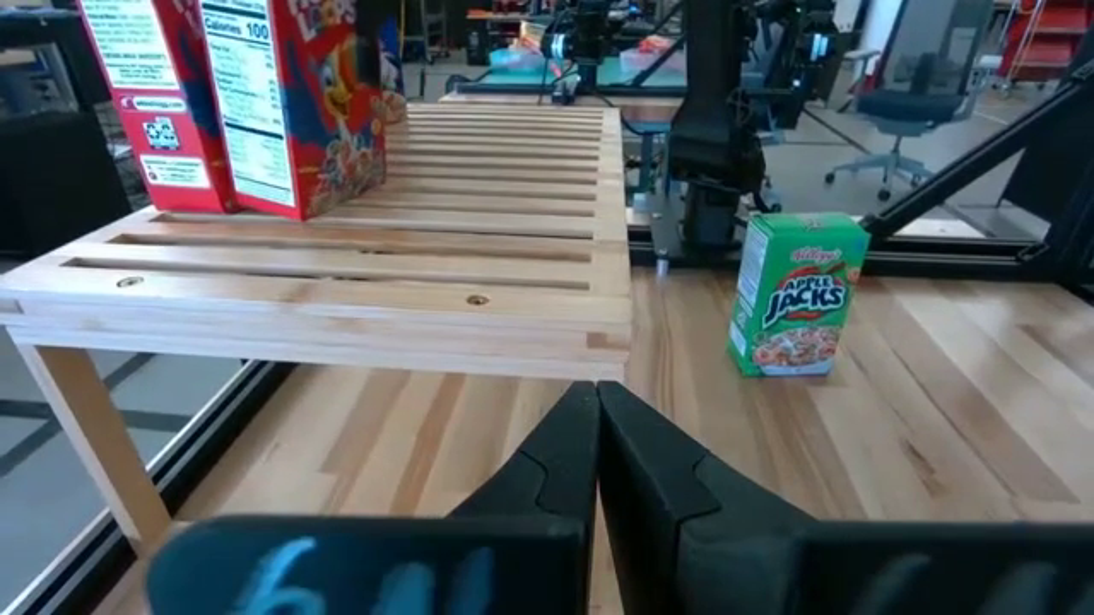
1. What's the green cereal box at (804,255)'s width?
Around 8 cm.
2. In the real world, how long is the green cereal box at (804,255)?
Around 13 cm.
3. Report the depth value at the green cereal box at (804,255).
Around 39 cm.
